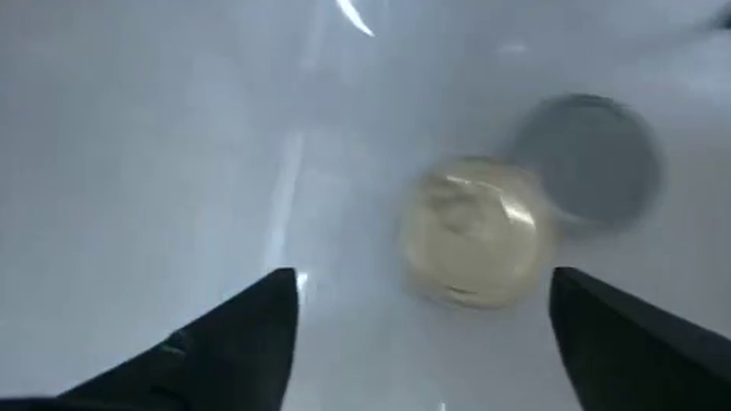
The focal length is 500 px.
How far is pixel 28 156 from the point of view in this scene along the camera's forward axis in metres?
0.324

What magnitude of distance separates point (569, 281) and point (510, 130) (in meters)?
0.249

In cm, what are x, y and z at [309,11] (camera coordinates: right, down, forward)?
(-3.8, -13.2, 34.8)

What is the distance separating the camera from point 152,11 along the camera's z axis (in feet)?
1.135

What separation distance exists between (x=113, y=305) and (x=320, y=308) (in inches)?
4.83

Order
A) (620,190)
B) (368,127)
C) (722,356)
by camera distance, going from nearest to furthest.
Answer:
(722,356) < (620,190) < (368,127)

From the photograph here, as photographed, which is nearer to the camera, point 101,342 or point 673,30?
point 101,342

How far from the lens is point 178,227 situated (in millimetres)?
315

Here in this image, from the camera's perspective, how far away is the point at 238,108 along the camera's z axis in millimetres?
332

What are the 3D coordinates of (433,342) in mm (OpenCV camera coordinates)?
(41, 83, 302)

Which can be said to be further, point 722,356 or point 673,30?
point 673,30

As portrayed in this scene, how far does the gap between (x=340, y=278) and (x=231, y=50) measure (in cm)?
16.9

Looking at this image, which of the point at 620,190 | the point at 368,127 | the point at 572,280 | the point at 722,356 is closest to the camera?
the point at 722,356

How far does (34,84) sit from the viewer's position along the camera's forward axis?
1.096ft

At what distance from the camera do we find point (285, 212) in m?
0.318

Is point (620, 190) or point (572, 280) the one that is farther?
point (620, 190)

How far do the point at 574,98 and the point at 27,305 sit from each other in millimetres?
350

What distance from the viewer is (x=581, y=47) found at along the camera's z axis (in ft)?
1.129

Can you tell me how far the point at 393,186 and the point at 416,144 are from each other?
32 millimetres

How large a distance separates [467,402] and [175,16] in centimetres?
31.3

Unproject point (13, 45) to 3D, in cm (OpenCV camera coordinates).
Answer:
(-23.0, -10.4, 33.9)

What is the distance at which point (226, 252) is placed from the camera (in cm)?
31.3

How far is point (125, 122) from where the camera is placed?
1.080 feet
